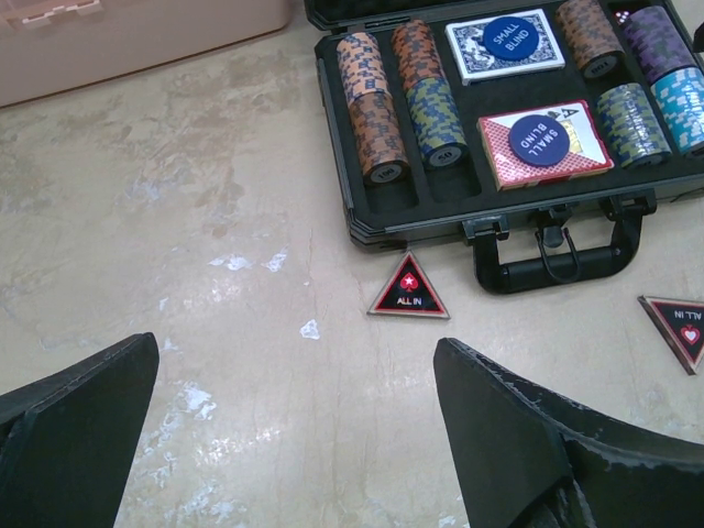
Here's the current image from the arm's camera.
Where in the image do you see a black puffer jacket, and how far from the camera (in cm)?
Not visible
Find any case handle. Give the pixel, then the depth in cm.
<550, 265>, 40.1 cm
